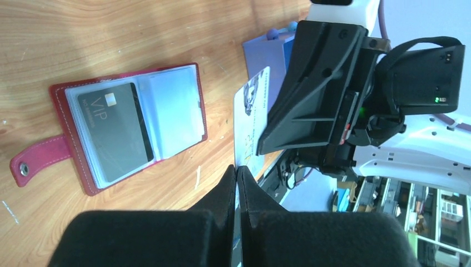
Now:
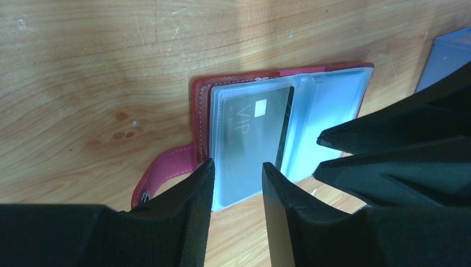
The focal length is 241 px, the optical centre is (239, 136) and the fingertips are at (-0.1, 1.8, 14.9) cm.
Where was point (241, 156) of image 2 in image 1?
[108, 137]
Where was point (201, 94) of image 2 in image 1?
[57, 95]
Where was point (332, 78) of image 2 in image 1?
[163, 74]
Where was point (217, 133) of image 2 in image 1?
[79, 120]
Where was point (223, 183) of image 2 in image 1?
[100, 162]
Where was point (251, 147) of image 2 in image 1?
[114, 129]
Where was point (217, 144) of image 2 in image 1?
[82, 129]
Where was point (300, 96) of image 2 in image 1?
[142, 89]
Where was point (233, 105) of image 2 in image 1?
[85, 99]
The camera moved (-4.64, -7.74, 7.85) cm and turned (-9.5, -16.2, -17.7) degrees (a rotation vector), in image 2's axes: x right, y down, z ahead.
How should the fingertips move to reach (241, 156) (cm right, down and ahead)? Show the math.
Match in image 1: (108, 137)
Lens distortion: small
Without the rotation = (108, 137) rotated by (9.5, 16.2, 17.7) degrees = (195, 72)
Parallax in y = 72 - 156 = -84 px
Pixels from centre = 72 - 136 = -64 px
Depth = (focal length × move down - pixels from centre × move ahead) / parallax = (241 × (-7.74) - (-64) × 7.85) / (-84) = (-1865.34 - (-502.4)) / (-84) = -1362.94 / (-84) = 16.2 cm
Right of the camera = (x - centre x) × depth / focal length = (241 - 239) × 16.2 / 241 = 0.1 cm
Down from the camera = (y - centre y) × depth / focal length = (156 - 136) × 16.2 / 241 = 1.3 cm
From the fingertips = (right, down, depth) - fingertips = (0.1, 1.3, 16.2) - (-0.1, 1.8, 14.9) = (0.2, -0.5, 1.3) cm
Between the fingers? maybe
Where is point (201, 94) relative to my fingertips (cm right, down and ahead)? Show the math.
Match in image 1: (57, 95)
Lens distortion: small
Without the rotation = (57, 95) rotated by (9.5, 16.2, 17.7) degrees = (163, 22)
Parallax in y = 22 - 94 = -72 px
Pixels from centre = 22 - 136 = -114 px
Depth = (focal length × move down - pixels from centre × move ahead) / parallax = (241 × (-7.74) - (-114) × 7.85) / (-72) = (-1865.34 - (-894.9)) / (-72) = -970.44 / (-72) = 13.5 cm
Right of the camera = (x - centre x) × depth / focal length = (201 - 239) × 13.5 / 241 = -2.1 cm
Down from the camera = (y - centre y) × depth / focal length = (94 - 136) × 13.5 / 241 = -2.4 cm
From the fingertips = (right, down, depth) - fingertips = (-2.1, -2.4, 13.5) - (-0.1, 1.8, 14.9) = (-2.0, -4.2, -1.4) cm
Between the fingers? no
